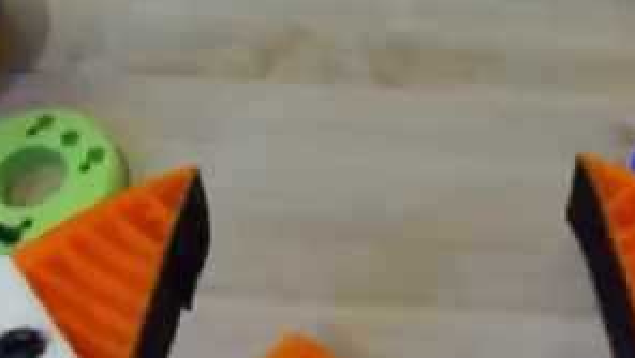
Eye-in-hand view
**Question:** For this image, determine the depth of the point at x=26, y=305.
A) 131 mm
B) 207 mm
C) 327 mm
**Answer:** A

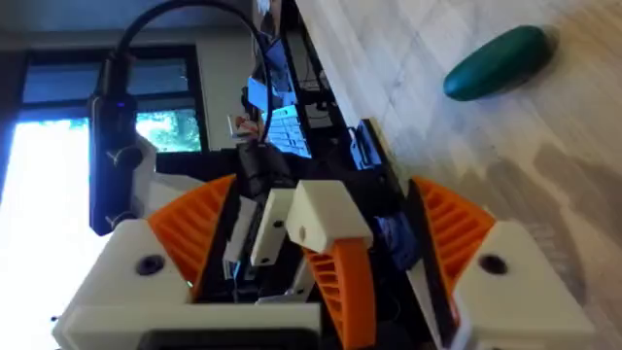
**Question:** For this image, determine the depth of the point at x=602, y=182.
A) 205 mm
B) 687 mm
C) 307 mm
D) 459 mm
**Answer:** A

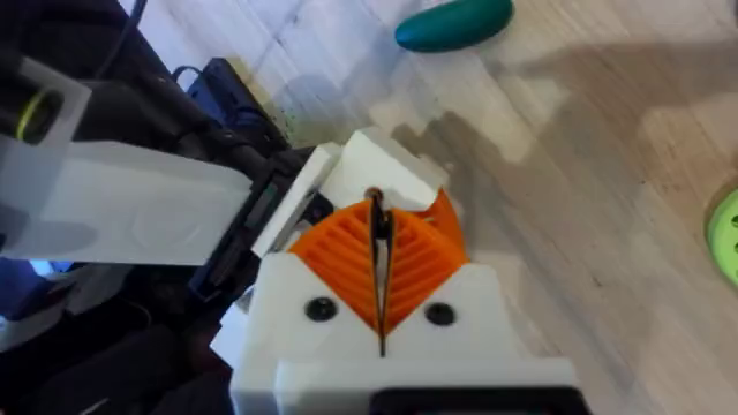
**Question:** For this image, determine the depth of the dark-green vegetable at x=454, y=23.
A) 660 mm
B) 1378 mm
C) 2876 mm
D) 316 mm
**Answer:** D

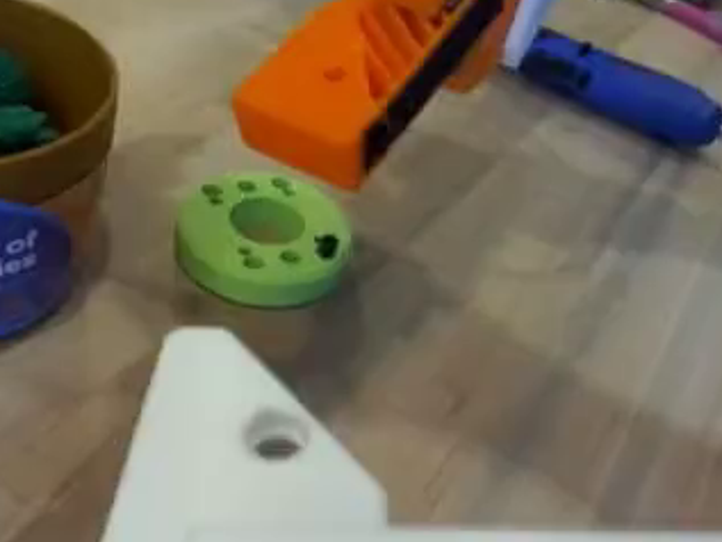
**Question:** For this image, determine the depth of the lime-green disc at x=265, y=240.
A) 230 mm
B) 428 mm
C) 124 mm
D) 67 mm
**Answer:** B

